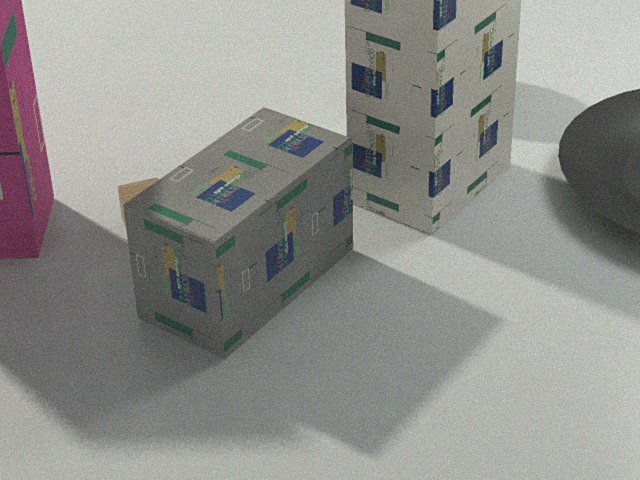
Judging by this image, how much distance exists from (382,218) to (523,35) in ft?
0.851

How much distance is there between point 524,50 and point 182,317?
0.392m

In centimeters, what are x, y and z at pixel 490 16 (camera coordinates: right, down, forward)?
(9.7, -12.8, 78.7)

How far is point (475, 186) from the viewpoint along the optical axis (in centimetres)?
84.8

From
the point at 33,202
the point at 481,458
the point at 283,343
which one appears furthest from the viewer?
the point at 33,202

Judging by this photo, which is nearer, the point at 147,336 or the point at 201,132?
the point at 147,336

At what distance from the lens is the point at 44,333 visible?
2.482 feet

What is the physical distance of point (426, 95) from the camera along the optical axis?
770mm

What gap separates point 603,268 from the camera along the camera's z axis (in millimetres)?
792

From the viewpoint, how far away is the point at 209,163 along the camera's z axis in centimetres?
74.8

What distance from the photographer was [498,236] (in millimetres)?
820

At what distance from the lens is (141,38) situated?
1.036 meters

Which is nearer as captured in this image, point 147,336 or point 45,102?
point 147,336

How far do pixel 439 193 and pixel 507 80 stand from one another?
85mm

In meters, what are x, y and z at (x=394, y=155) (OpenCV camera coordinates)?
(0.044, -0.050, 0.808)

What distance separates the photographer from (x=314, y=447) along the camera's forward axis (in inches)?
26.76

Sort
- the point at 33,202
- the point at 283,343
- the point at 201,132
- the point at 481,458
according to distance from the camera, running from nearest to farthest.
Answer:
the point at 481,458 → the point at 283,343 → the point at 33,202 → the point at 201,132

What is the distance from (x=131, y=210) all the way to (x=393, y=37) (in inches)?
6.91

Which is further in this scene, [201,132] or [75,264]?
[201,132]

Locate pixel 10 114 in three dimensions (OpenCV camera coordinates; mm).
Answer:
(-170, -69, 755)

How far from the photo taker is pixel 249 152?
756mm

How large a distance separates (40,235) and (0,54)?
0.129 m

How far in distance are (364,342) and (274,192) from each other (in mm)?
96
